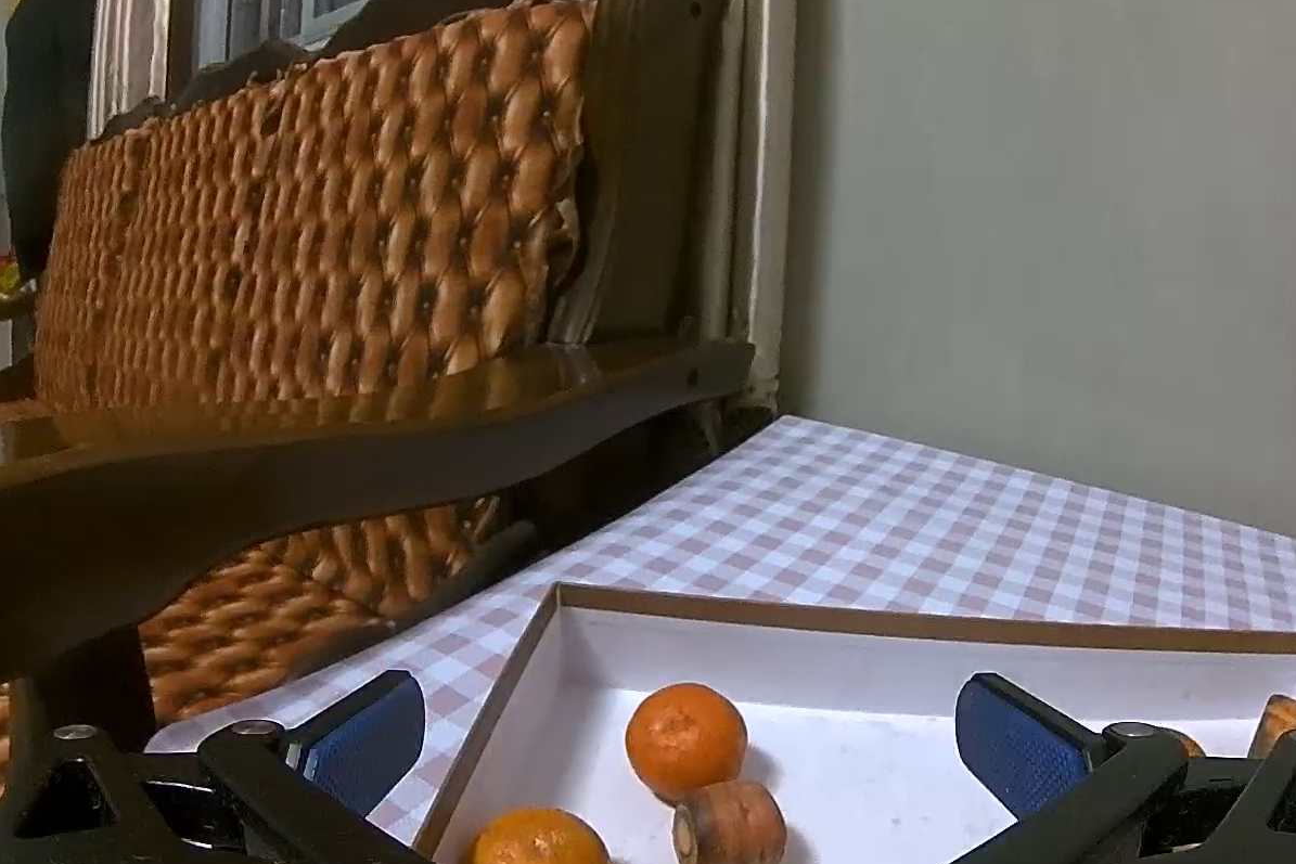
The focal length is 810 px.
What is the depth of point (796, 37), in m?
0.613
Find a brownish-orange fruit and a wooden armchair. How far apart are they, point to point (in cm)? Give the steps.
Brownish-orange fruit: pixel (683, 735), depth ≈ 23.9 cm
Wooden armchair: pixel (353, 289), depth ≈ 64.8 cm
Offset in the image plane ≈ 38.1 cm
Depth offset = 64.8 − 23.9 = 40.9 cm
Distance = √(offset in the image plane² + depth offset²) = √(38.1² + 40.9²) = 55.9 cm
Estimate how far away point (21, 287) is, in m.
1.431
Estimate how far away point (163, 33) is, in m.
1.217
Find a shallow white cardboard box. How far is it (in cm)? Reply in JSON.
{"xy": [846, 700], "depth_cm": 29.2}
